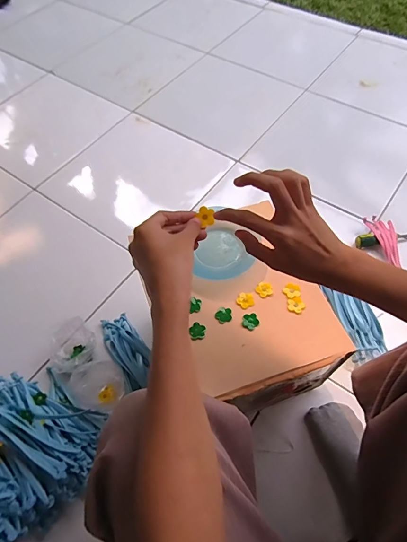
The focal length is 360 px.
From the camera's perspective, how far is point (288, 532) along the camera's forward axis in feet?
1.836

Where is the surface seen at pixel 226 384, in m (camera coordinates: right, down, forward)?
(0.029, 0.141, 0.442)

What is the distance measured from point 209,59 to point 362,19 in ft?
3.348

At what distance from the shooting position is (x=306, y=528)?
1.842 feet

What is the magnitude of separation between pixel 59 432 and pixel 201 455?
43.1cm

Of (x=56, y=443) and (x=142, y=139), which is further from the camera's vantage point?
(x=142, y=139)

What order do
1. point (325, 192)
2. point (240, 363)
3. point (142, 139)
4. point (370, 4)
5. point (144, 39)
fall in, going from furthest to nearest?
point (325, 192) > point (370, 4) > point (144, 39) > point (142, 139) > point (240, 363)

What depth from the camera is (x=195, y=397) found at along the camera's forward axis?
290mm

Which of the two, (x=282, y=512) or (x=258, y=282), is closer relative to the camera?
(x=258, y=282)

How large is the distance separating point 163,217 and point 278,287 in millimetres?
215

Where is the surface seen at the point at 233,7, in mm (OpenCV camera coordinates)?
(114, -1013, 1364)

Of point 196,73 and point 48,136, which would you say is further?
point 196,73

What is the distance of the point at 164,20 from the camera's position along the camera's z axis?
4.356 ft

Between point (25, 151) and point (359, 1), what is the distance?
1798 millimetres

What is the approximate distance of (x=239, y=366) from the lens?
1.495 feet

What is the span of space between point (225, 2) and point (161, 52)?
0.391m

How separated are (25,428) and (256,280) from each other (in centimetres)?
43.6

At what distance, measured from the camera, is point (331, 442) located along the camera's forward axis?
1.947 feet

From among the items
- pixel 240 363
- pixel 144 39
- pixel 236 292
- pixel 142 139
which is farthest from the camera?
pixel 144 39

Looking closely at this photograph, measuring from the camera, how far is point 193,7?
4.390 feet

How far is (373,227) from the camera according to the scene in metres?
0.819

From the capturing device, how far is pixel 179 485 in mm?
250

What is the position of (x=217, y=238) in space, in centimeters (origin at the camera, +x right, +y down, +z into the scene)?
(2.1, -5.0, 54.5)
